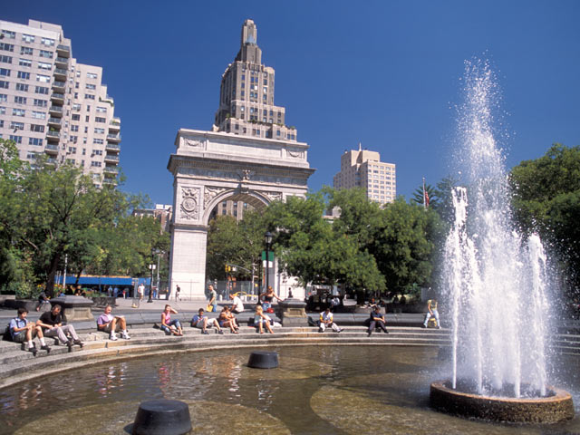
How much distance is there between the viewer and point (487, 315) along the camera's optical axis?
822 cm

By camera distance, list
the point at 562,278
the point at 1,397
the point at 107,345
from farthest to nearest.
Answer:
the point at 562,278, the point at 107,345, the point at 1,397

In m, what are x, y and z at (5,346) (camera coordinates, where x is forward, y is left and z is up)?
(8.52, 5.32, -2.42)

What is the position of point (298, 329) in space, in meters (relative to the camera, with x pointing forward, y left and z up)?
(14.53, -0.27, -3.57)

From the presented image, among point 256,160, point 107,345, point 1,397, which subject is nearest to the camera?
point 1,397

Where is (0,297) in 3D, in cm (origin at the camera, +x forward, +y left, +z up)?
(2384, 1517, -420)

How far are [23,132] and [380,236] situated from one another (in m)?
49.1

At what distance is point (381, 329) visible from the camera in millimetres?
14727

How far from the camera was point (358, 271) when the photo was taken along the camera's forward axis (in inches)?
901

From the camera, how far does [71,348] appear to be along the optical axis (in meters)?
9.43

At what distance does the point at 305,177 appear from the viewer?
37062 millimetres

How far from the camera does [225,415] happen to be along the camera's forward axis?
5.73m

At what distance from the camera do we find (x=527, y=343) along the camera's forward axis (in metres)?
9.05

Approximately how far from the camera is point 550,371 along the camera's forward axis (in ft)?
31.9

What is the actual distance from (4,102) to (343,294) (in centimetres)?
4999

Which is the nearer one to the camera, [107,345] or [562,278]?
[107,345]

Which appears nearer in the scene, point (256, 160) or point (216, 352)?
point (216, 352)

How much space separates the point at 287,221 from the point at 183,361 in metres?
16.9

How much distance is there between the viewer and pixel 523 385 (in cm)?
666

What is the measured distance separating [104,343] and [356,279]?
14.6 m

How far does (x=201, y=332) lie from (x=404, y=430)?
8475 mm

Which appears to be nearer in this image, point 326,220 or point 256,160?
point 326,220

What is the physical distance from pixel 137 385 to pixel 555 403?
238 inches
